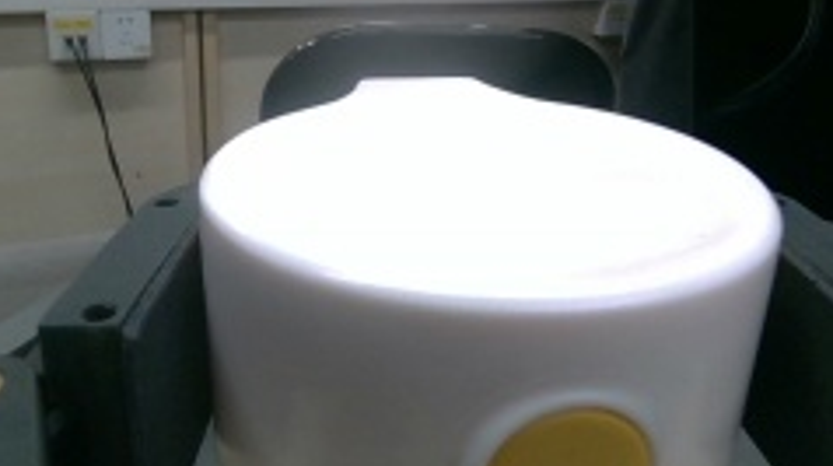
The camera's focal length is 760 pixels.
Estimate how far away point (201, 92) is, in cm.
147.3
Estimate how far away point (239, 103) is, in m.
1.52
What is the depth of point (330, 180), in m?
0.08
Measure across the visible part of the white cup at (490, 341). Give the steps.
True size ≈ 5.3 cm
Edges: (211, 341), (754, 341)
Size in pixels = 754 - 211 = 543 px
